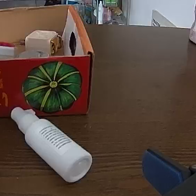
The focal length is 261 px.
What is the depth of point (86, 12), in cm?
240.9
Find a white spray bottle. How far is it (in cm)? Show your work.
Position in the image: (54, 140)
Endpoints: (38, 156), (59, 129)
Apparent span = √((59 - 38)² + (156 - 129)²) = 34 px
Physical span ≈ 2.8 cm
Distance from the camera = focal length · physical span / apparent span = 261 · 2.8 / 34 = 21.5 cm
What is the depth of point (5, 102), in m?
0.264
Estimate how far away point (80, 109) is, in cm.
27.5
